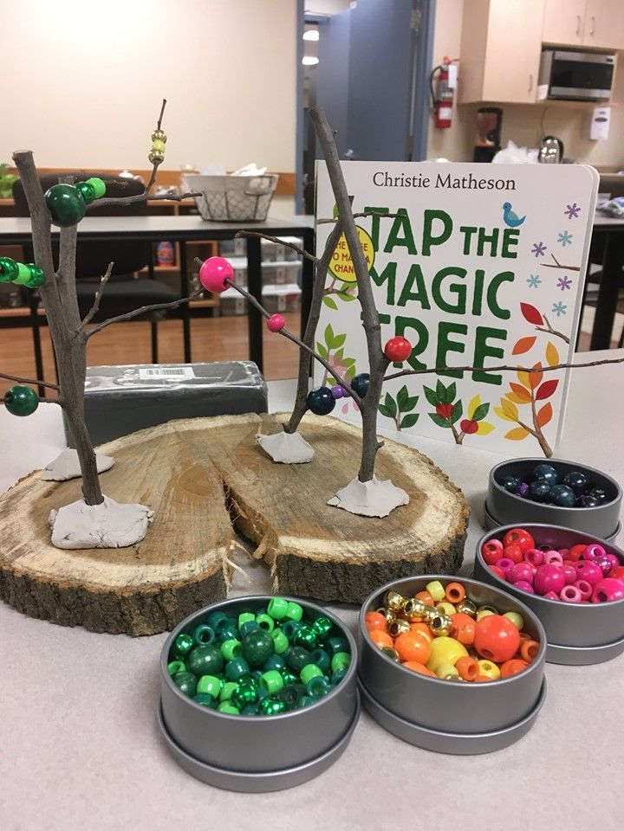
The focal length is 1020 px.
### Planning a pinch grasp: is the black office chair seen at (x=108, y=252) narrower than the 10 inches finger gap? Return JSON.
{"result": false}

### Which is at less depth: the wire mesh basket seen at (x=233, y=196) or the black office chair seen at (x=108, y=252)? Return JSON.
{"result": "wire mesh basket"}

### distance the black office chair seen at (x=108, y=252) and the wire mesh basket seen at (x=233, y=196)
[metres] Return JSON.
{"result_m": 0.696}

